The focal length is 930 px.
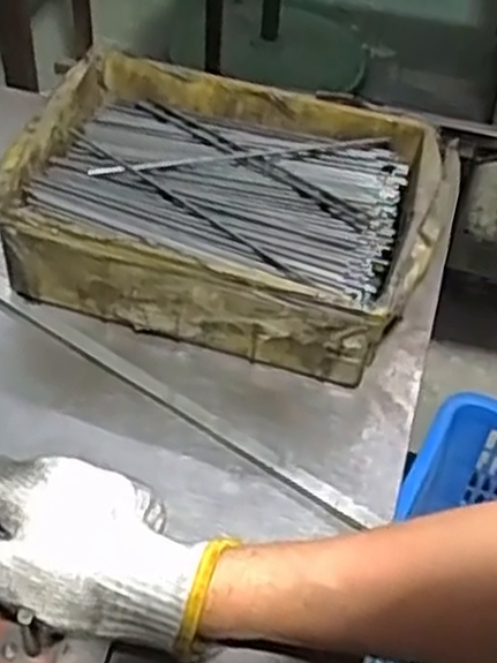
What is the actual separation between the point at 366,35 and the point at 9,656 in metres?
1.98

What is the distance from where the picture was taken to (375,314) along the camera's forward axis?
487mm

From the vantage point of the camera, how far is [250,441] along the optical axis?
51.4 cm

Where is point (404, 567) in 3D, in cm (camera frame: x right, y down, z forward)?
(6.5, 9.8, 38.7)

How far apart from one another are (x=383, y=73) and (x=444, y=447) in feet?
3.94

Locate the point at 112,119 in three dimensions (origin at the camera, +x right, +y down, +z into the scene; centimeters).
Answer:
(-9.1, -14.3, 62.0)

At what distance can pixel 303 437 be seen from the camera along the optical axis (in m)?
0.52

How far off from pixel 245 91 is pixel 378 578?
1.159 feet

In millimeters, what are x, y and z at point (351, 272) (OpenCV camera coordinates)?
(60, -34, 541)

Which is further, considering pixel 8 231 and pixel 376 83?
pixel 376 83

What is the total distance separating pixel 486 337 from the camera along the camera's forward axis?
151.3 cm

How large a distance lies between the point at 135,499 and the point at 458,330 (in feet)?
3.77

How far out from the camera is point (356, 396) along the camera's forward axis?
54.6 centimetres

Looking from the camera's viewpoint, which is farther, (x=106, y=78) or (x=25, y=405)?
(x=106, y=78)

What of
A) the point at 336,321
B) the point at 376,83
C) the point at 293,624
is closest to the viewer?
the point at 293,624

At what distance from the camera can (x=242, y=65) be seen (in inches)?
83.22

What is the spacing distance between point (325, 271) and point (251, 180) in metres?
0.08

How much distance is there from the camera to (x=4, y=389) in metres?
0.53

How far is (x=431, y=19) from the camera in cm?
208.1

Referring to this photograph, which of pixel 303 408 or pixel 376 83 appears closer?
pixel 303 408

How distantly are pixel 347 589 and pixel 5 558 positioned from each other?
146mm

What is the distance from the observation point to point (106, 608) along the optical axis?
39.8cm

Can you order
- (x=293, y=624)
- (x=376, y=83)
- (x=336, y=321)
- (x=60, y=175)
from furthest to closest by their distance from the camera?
1. (x=376, y=83)
2. (x=60, y=175)
3. (x=336, y=321)
4. (x=293, y=624)
